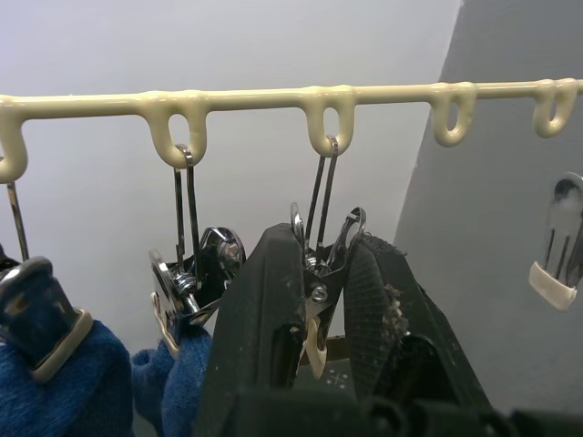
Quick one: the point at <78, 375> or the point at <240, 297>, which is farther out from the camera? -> My answer is the point at <78, 375>.
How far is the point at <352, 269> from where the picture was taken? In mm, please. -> About 91 mm from the camera.
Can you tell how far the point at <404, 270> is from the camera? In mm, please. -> Estimated at 78 mm.
